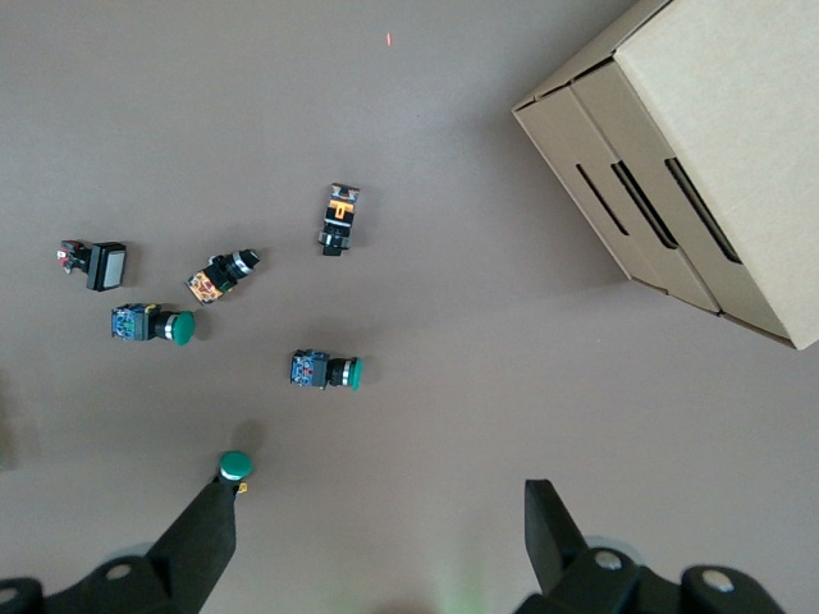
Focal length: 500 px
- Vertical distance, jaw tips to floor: 41.6 centimeters.
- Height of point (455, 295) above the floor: 0.0 centimeters.
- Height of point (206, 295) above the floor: 2.5 centimeters.
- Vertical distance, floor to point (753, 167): 25.4 centimeters.
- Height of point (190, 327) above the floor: 1.6 centimeters.
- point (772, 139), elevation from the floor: 25.4 centimeters.
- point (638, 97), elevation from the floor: 24.9 centimeters.
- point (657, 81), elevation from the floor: 25.3 centimeters.
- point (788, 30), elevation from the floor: 25.4 centimeters.
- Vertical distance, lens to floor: 56.0 centimeters.
